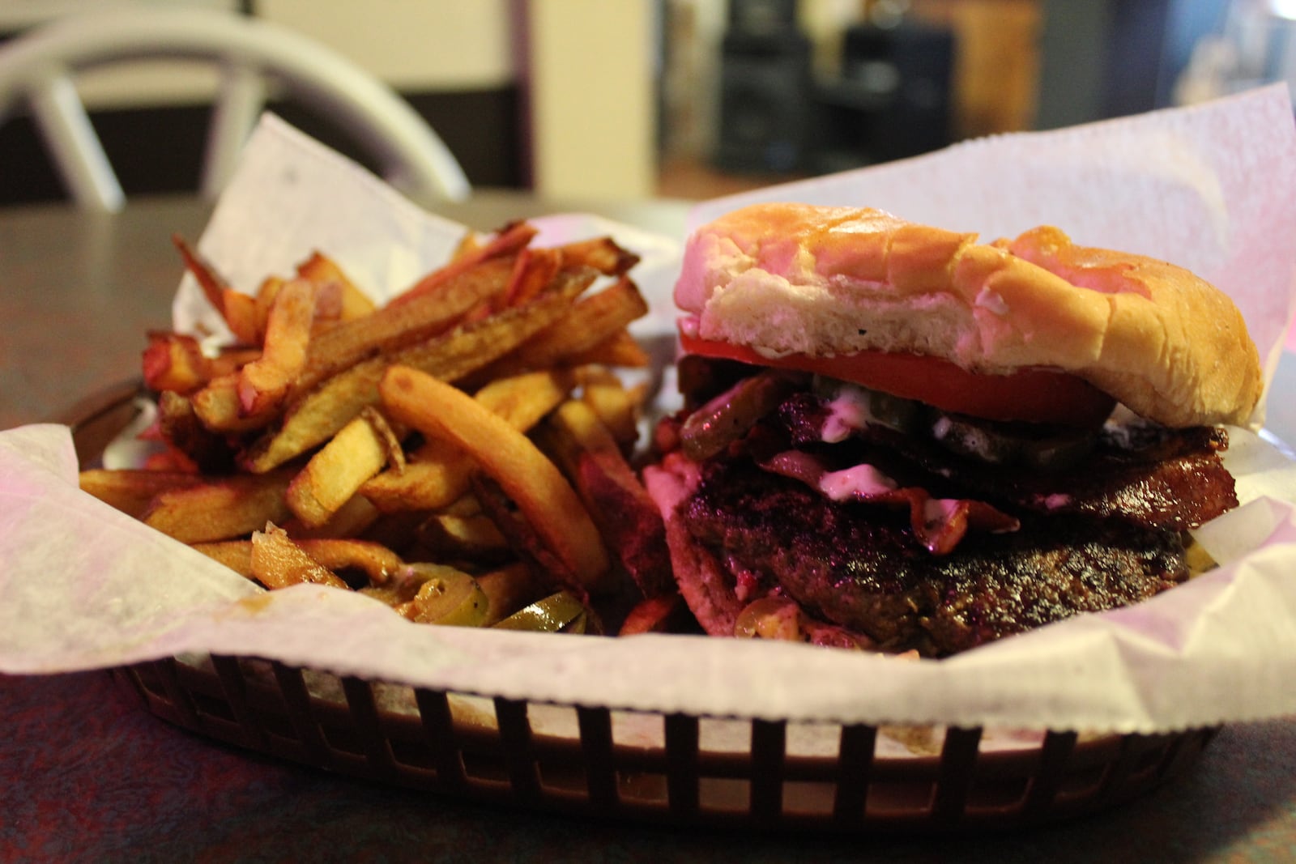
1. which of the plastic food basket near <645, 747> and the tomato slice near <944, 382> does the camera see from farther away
the tomato slice
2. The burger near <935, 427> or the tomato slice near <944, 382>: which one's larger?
the burger
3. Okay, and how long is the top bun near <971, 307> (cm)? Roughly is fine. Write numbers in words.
twelve centimetres
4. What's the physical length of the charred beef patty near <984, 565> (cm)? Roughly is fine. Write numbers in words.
eleven centimetres
